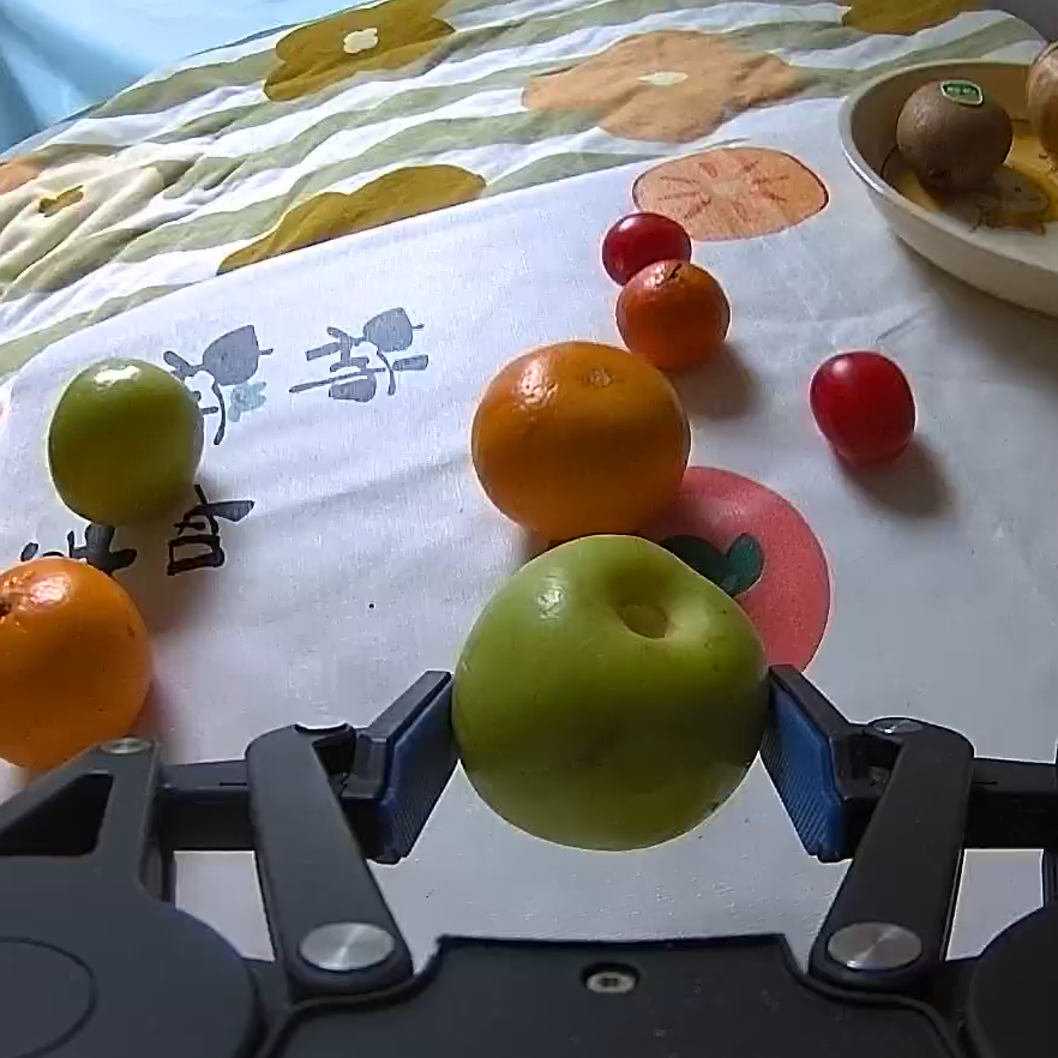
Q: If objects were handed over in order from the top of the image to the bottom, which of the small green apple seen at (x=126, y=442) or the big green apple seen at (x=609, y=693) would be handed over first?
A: the small green apple
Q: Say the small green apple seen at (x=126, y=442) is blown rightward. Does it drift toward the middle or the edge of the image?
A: the middle
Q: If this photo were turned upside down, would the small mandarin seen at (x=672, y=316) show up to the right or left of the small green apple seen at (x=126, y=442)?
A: left
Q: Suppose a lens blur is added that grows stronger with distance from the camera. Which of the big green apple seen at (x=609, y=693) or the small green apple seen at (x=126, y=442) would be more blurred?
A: the small green apple
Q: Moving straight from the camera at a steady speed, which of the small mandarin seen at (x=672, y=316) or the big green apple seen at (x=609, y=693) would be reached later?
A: the small mandarin
